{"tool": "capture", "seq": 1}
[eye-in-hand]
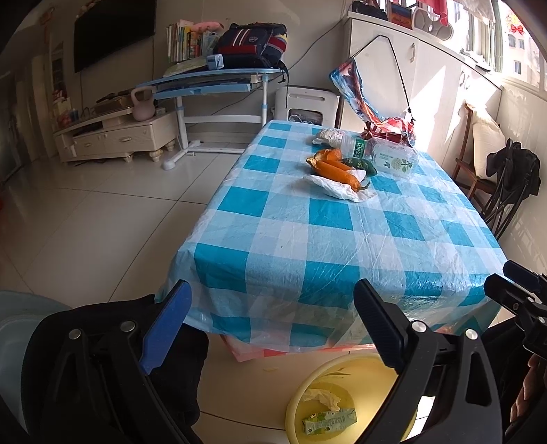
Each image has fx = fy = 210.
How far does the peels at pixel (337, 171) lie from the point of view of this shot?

12.2 inches

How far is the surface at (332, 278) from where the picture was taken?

7.6 inches

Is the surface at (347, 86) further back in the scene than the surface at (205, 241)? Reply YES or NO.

YES

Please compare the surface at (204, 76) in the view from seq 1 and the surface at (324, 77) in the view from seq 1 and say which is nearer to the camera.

the surface at (204, 76) in the view from seq 1

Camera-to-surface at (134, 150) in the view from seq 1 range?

49.4 inches

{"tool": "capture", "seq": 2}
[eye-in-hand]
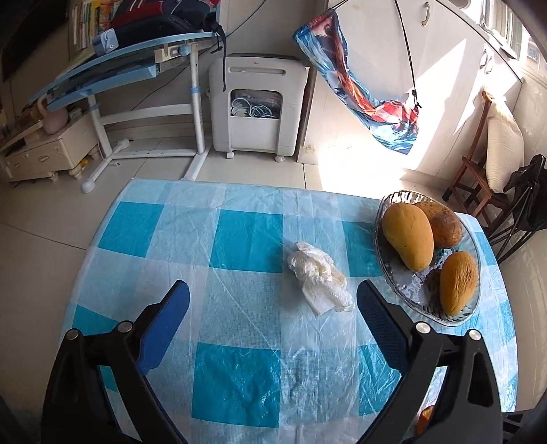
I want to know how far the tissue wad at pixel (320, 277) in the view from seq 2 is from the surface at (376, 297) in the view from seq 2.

1.9 inches

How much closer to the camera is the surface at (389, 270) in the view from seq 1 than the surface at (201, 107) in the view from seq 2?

23.2 inches

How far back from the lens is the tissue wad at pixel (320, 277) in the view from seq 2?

5.2 inches

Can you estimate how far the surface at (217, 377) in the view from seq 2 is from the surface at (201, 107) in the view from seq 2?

36.9 inches

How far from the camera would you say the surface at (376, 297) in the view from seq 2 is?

3.5 inches

